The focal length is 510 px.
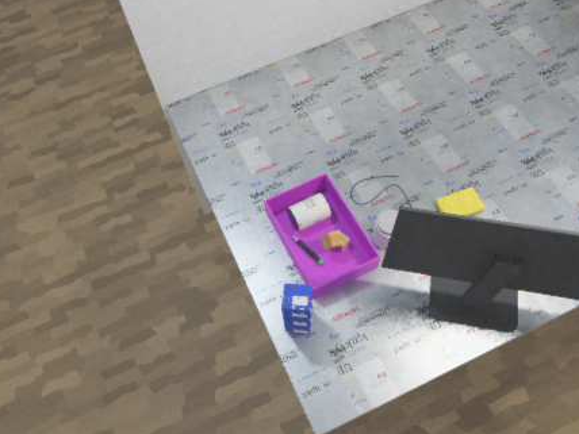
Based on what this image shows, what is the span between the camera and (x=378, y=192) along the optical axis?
4.982 ft

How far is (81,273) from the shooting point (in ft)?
7.486

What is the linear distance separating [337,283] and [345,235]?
142mm

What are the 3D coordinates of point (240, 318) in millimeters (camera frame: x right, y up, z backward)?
(-211, -434, -2156)

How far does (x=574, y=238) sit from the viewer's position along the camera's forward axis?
100.3 cm

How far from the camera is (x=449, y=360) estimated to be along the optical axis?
128.3 cm

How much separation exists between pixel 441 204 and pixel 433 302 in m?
0.289

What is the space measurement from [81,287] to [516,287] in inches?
70.77

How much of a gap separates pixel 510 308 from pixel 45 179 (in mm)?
2220

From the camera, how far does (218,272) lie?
88.95 inches

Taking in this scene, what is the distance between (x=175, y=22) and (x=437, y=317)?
1102 millimetres

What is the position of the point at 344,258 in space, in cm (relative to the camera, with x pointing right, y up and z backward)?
(15.2, -11.7, -142.0)

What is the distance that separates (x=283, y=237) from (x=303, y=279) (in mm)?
127

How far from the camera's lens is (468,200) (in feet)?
4.806

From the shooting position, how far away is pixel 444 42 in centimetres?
179.0

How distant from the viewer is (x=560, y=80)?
168.8 cm

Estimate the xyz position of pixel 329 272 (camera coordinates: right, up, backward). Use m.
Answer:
(0.110, -0.153, -1.402)

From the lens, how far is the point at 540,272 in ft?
3.793
